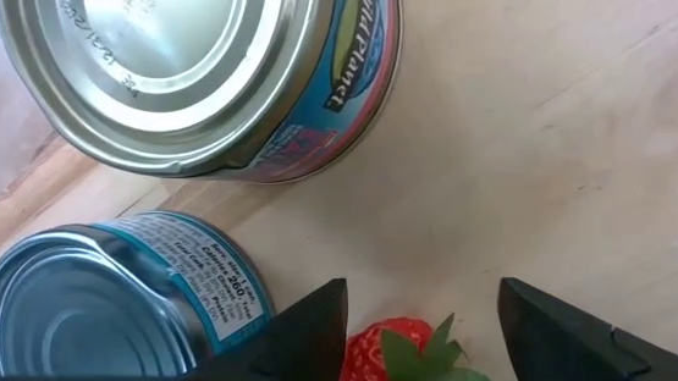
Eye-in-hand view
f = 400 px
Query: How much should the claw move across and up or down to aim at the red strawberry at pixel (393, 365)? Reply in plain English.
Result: The offset is 0.9 cm to the left and 1.4 cm down.
